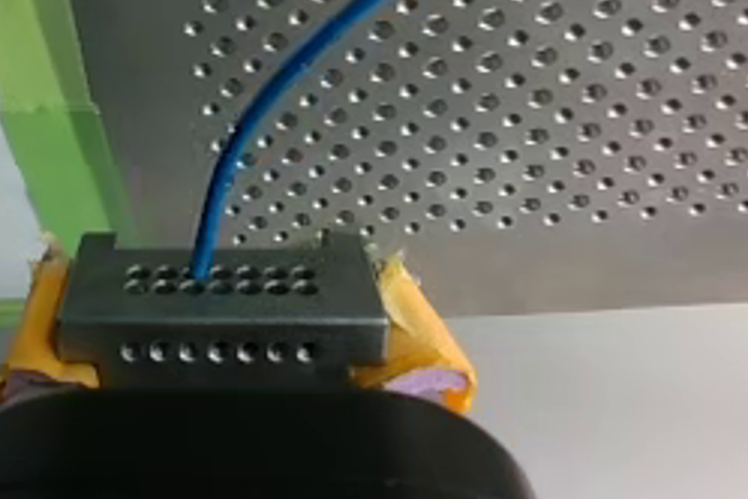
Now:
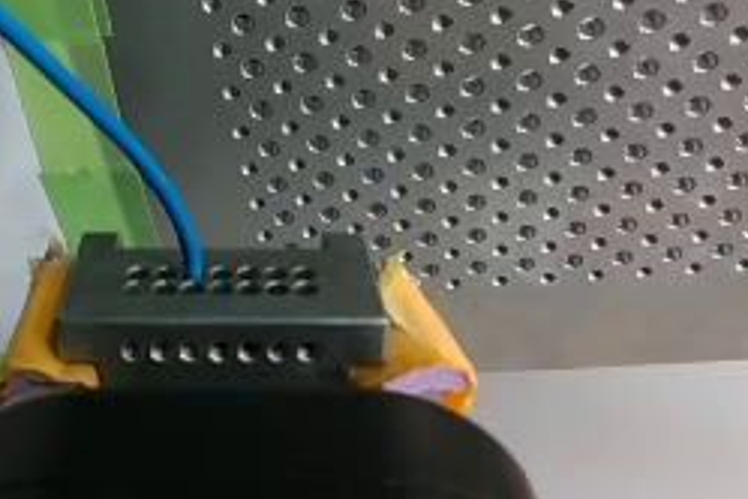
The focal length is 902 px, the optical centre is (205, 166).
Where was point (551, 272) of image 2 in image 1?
[508, 215]
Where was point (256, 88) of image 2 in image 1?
[219, 24]
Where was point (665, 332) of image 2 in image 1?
[618, 277]
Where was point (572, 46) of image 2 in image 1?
out of view
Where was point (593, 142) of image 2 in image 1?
[553, 83]
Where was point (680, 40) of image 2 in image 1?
out of view
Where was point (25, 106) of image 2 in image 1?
out of view
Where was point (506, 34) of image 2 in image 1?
out of view
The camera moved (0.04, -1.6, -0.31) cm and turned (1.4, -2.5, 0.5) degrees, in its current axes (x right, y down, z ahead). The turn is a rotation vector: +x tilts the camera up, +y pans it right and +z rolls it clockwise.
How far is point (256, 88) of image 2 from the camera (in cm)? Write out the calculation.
Match in image 1: (219, 24)
Lens distortion: small
Without the rotation = (219, 24) rotated by (-1.4, 2.5, -0.5) degrees = (257, 46)
Parallax in y = 46 - 88 = -42 px
Pixels from centre = 46 - 166 = -120 px
Depth = (focal length * move down - pixels from centre * move ahead) / parallax = (902 * (-1.6) - (-120) * (-0.31)) / (-42) = (-1443.2 - 37.2) / (-42) = -1480.4 / (-42) = 35.2 cm
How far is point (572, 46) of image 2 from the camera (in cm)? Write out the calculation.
Match in image 1: out of view, so can't triangulate
Estimated depth ~ 32.6 cm
